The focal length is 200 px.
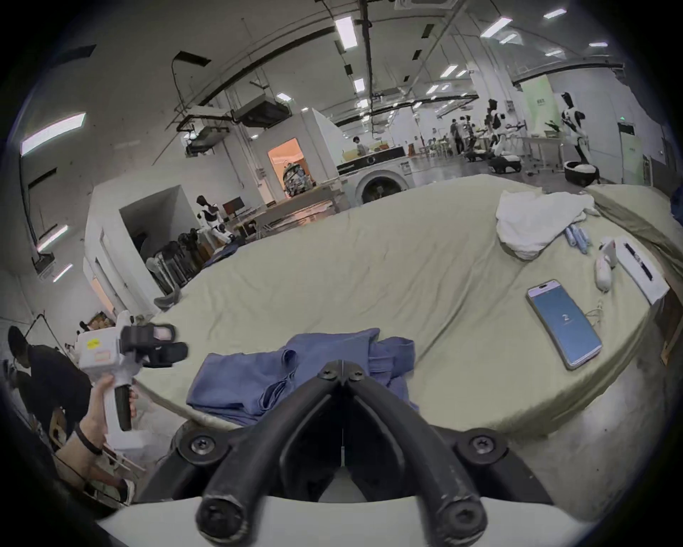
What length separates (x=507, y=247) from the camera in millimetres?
334

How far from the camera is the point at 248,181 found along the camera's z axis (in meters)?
5.571

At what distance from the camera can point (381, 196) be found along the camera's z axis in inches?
63.48

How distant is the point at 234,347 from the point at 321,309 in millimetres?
224

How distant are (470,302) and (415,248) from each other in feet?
0.755

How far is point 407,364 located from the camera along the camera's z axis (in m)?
0.237

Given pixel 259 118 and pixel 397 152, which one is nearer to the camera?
pixel 397 152

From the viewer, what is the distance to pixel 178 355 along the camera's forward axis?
1.384 ft

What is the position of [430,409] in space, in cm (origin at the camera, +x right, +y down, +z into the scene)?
(10.2, 15.5, 18.4)

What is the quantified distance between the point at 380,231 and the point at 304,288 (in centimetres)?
32.0

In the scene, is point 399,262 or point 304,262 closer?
point 399,262

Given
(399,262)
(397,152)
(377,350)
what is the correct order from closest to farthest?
1. (377,350)
2. (399,262)
3. (397,152)

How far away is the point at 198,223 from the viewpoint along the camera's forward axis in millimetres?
4312

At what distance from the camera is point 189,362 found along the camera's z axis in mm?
397

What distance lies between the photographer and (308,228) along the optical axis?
1069 mm

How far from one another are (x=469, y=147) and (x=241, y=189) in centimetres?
747.9

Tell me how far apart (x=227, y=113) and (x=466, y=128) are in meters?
7.175

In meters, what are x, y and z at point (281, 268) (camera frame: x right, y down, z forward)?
(-0.213, -0.019, 0.697)

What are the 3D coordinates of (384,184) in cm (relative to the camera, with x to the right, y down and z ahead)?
(35.8, -73.7, 154.9)

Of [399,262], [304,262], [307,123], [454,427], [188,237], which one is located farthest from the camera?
[307,123]

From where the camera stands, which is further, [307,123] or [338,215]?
[307,123]

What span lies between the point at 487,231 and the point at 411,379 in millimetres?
410

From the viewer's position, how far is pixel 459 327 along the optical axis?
255 mm
